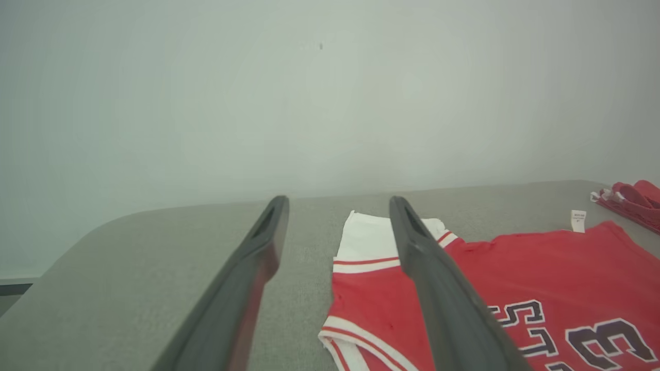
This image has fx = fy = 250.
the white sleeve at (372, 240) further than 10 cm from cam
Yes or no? Yes.
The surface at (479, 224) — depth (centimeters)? 37.2 cm.
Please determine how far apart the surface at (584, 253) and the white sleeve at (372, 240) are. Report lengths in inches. 11.0 in.
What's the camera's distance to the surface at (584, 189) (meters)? 0.497 m.
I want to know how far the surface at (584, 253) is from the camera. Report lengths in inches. 12.3 in.
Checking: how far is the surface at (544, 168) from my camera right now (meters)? 0.730 m.
